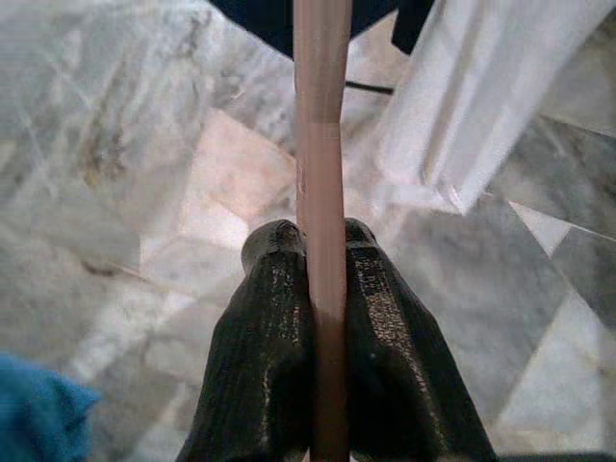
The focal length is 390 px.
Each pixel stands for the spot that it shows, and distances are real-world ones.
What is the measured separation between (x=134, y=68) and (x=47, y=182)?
0.42m

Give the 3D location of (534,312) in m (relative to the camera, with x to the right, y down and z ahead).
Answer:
(0.448, 0.172, 0.767)

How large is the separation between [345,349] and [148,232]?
2.902 feet

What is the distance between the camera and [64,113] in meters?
1.06

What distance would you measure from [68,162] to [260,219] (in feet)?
1.72

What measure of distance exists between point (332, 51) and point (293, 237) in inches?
1.39

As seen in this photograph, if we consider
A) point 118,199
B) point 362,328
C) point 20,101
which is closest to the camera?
point 362,328

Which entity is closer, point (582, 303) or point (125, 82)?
point (582, 303)

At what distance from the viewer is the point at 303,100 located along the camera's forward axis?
7.5 cm

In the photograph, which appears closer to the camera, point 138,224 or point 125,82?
point 138,224

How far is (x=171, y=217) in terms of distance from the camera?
88.6 cm

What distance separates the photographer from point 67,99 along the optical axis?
108.6 cm

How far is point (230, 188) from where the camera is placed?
36.10 inches

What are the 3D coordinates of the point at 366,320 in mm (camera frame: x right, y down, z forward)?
(9, 15, 61)

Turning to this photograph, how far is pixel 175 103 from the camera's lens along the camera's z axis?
1062mm

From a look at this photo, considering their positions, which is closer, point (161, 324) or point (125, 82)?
point (161, 324)

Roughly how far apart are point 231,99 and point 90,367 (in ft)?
2.38

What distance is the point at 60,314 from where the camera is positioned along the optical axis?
0.80 meters

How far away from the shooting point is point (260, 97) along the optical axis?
106.2 cm

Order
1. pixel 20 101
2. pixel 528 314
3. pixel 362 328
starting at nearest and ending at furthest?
pixel 362 328 < pixel 528 314 < pixel 20 101

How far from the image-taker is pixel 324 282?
0.07m

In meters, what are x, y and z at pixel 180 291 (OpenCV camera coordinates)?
(-0.265, 0.136, 0.807)

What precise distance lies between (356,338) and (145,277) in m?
0.85
